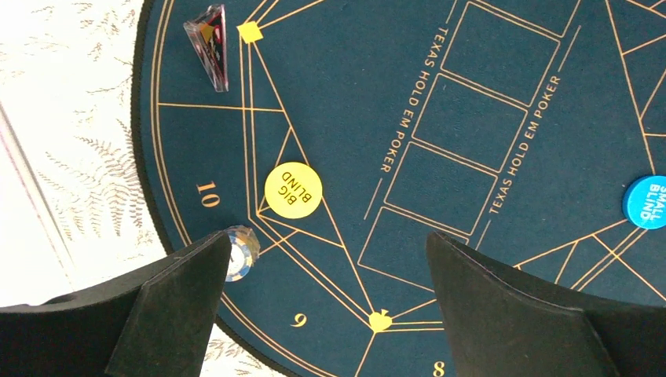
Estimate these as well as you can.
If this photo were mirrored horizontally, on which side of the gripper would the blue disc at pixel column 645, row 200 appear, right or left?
left
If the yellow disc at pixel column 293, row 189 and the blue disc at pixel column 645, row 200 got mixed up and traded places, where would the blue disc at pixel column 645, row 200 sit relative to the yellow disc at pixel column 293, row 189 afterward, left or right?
left
